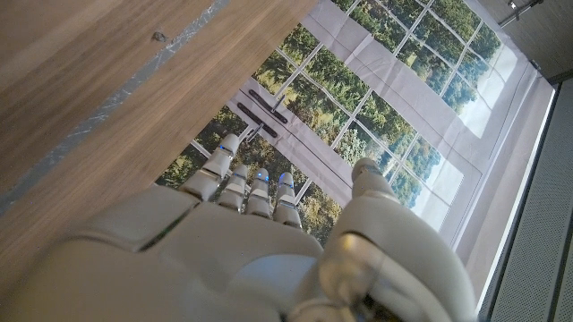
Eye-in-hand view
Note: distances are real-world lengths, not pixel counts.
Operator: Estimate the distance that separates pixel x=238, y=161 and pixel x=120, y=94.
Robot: Somewhere around 29.2 centimetres.
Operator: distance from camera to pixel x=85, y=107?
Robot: Estimated at 19.3 centimetres.
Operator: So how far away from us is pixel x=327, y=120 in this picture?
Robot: It's roughly 56.8 centimetres from the lens.
